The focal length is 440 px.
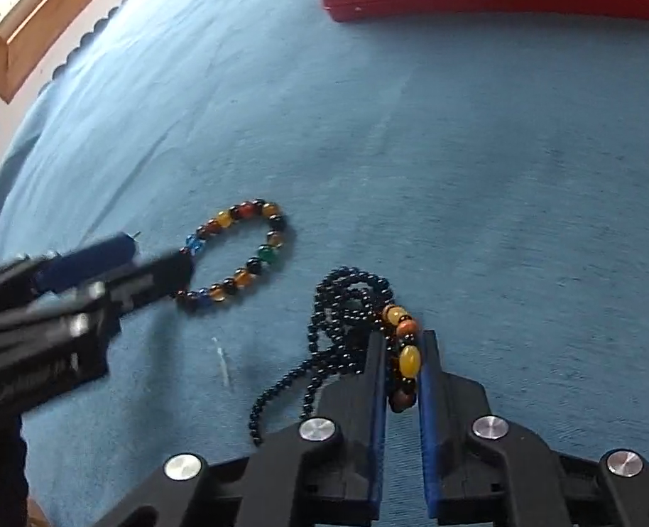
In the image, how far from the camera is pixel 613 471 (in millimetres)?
57

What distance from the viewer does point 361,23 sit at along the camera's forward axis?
248 millimetres

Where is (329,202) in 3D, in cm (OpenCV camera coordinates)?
(0.2, -2.7, 19.7)

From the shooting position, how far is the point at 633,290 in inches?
4.69

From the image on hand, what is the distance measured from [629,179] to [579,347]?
6.9 cm

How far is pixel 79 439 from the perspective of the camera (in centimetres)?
22.1

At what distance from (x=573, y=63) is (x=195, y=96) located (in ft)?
0.843

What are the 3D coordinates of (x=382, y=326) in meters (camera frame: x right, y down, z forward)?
(0.019, 0.021, 0.144)

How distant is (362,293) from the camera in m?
0.161

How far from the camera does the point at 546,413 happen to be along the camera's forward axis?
0.120 metres

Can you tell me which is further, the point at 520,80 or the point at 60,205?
the point at 60,205

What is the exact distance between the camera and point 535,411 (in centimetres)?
12.2

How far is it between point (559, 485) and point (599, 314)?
8.6 cm

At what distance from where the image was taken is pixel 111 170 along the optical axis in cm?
32.4

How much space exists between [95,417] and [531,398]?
0.229 metres

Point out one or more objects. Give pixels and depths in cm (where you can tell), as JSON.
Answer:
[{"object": "blue cloth", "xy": [542, 189], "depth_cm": 15.0}, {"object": "black bead necklace", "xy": [344, 315]}]

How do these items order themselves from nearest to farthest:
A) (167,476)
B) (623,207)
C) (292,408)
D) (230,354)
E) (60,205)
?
(167,476), (623,207), (292,408), (230,354), (60,205)

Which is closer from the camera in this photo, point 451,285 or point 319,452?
point 319,452
